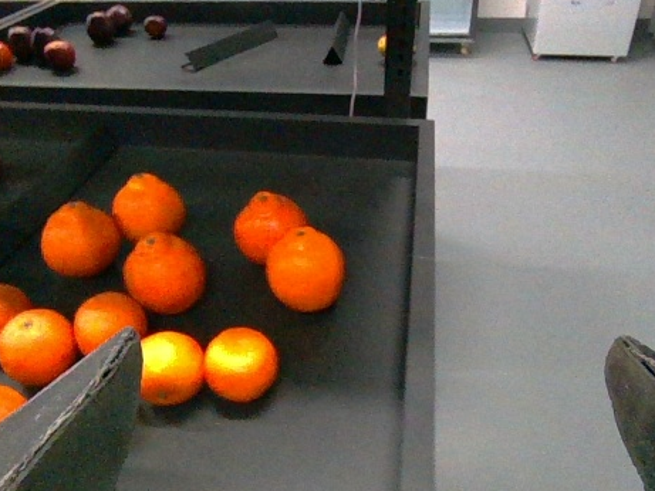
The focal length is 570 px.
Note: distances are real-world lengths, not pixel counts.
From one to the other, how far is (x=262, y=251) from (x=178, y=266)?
10.4 centimetres

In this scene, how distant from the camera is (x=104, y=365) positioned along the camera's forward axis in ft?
0.283

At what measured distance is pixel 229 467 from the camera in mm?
508

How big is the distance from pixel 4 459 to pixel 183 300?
0.596 metres

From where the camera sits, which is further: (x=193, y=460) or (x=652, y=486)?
(x=193, y=460)

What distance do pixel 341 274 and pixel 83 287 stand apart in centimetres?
33.0

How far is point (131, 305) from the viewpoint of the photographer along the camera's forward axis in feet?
2.014

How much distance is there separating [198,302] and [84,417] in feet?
2.035

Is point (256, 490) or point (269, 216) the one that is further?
point (269, 216)

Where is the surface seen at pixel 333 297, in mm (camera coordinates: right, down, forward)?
(6, 59, 650)

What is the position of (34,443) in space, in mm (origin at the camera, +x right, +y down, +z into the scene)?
(-37, 25, 71)

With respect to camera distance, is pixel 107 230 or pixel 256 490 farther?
pixel 107 230

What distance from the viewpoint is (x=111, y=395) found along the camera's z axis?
3.42 inches

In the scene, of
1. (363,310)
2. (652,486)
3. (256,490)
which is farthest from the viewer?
(363,310)

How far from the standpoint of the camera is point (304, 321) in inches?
25.98

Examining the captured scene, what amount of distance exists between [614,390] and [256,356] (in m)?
0.477

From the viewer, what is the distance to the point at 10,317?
0.607 m

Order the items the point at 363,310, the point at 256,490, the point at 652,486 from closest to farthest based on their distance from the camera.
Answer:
the point at 652,486, the point at 256,490, the point at 363,310

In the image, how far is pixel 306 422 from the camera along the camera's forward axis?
0.546 m

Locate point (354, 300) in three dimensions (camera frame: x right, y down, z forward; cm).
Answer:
(3.3, 6.6, 69.0)

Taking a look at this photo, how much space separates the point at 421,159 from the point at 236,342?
0.416 meters

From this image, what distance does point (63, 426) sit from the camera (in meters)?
0.075

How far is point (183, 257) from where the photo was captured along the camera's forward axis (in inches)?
25.97
